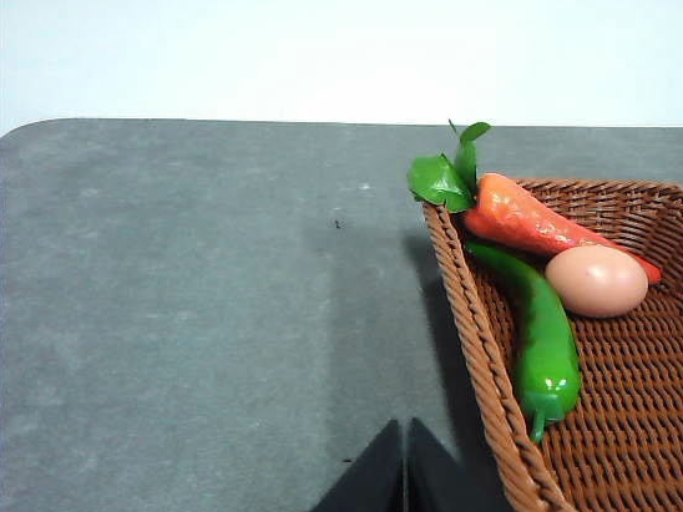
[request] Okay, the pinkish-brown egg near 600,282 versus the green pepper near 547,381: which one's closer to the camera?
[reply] Looks like the green pepper.
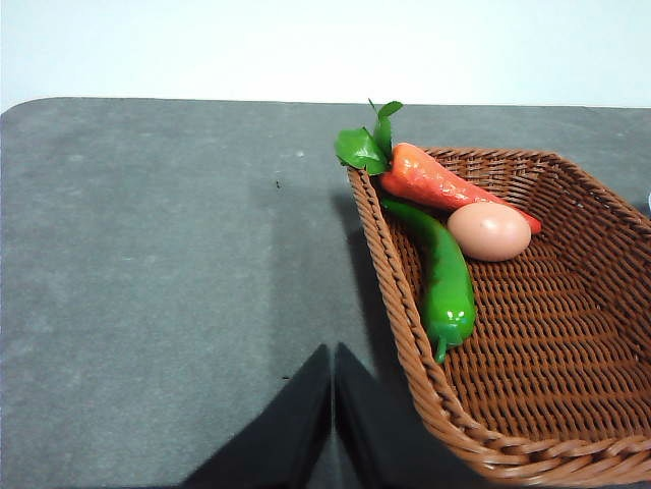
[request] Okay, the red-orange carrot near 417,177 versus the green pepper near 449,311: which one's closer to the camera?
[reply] Looks like the green pepper.
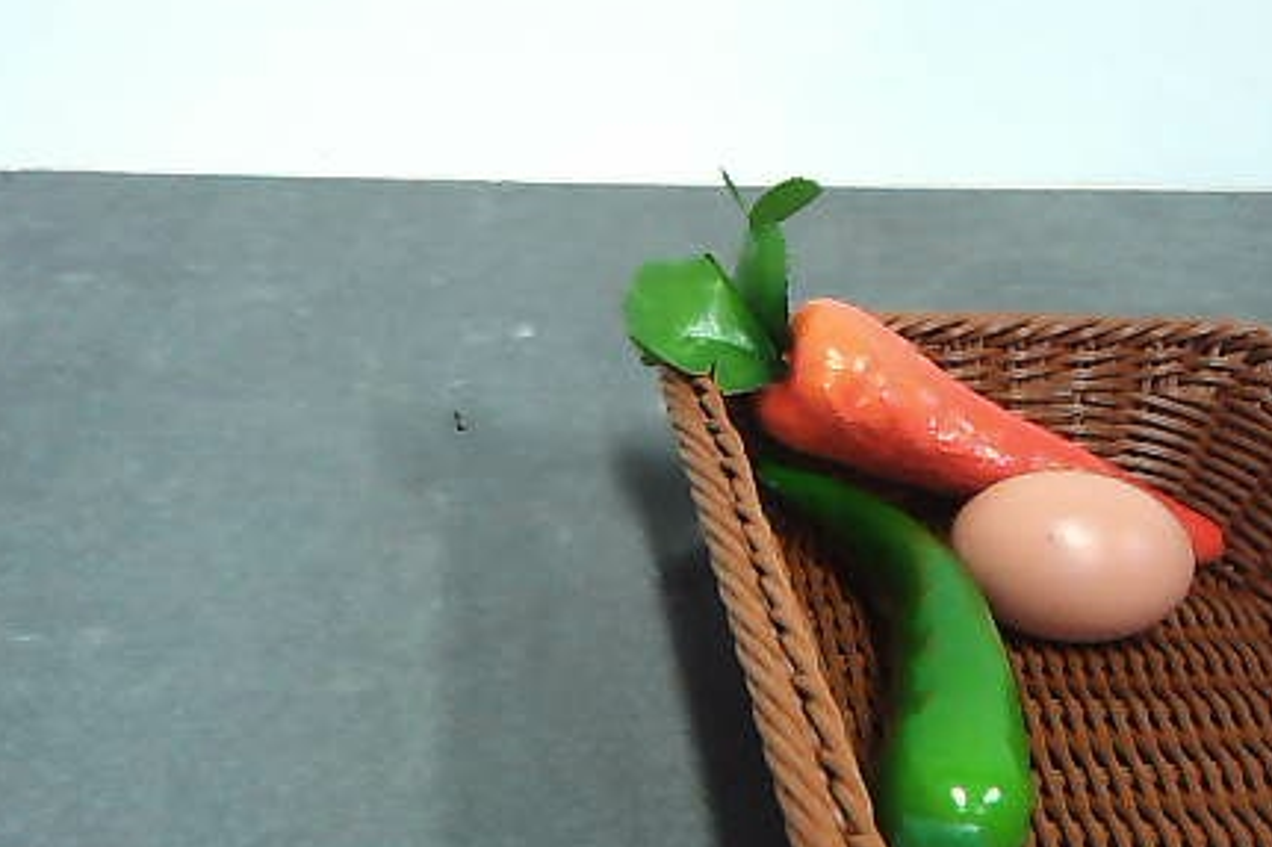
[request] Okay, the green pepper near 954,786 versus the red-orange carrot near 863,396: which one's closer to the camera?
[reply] Looks like the green pepper.
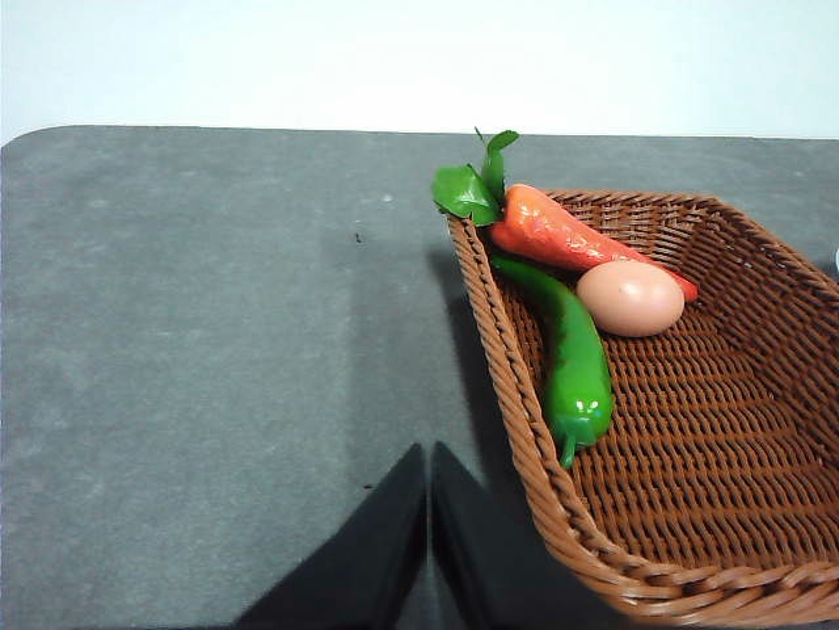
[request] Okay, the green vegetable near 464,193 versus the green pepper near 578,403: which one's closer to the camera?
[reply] Looks like the green pepper.
